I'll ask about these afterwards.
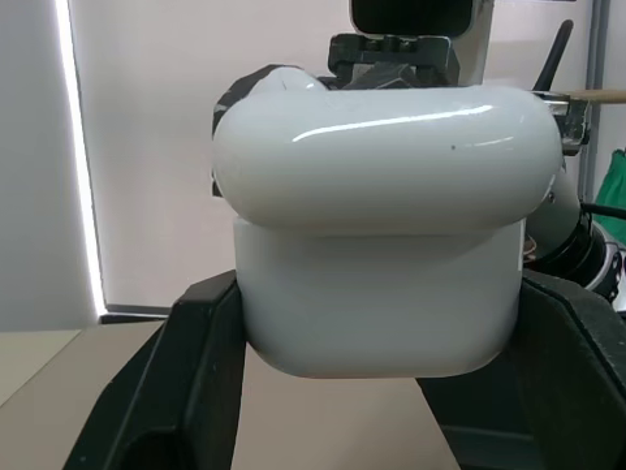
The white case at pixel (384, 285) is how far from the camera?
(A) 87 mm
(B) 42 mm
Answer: (A) 87 mm
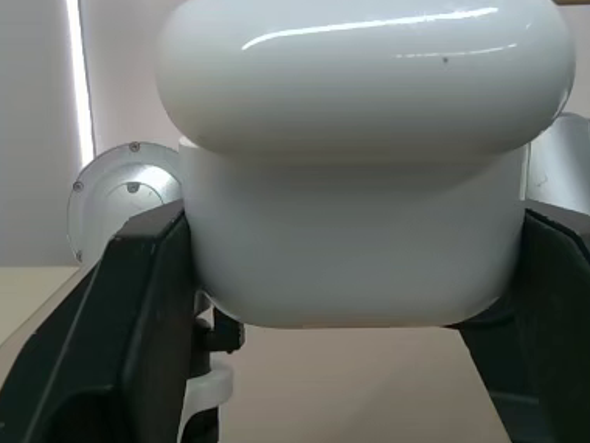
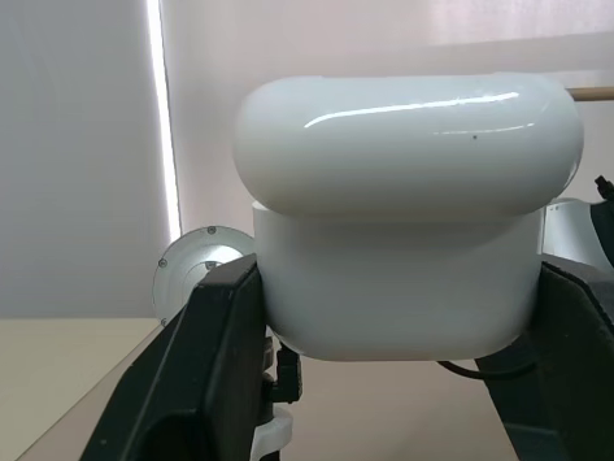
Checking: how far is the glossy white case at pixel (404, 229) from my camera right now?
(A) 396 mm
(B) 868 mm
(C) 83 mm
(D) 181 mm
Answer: (C) 83 mm
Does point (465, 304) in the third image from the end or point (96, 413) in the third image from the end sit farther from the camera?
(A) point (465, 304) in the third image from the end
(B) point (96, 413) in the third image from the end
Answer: (A) point (465, 304) in the third image from the end
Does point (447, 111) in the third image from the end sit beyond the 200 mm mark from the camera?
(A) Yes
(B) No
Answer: (B) No
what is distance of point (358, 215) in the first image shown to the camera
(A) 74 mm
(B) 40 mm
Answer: (A) 74 mm
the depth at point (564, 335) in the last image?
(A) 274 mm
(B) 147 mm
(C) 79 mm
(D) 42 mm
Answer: (C) 79 mm
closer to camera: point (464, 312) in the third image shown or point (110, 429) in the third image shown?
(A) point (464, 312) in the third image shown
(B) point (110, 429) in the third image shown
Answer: (B) point (110, 429) in the third image shown
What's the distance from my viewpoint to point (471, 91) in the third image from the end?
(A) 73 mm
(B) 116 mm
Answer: (A) 73 mm
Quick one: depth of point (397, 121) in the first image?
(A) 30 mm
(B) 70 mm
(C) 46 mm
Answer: (B) 70 mm
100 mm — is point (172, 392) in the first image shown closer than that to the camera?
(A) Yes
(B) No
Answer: (A) Yes
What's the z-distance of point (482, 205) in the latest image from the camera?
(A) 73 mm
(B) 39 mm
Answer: (A) 73 mm
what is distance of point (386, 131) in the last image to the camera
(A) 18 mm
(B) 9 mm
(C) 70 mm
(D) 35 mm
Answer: (C) 70 mm
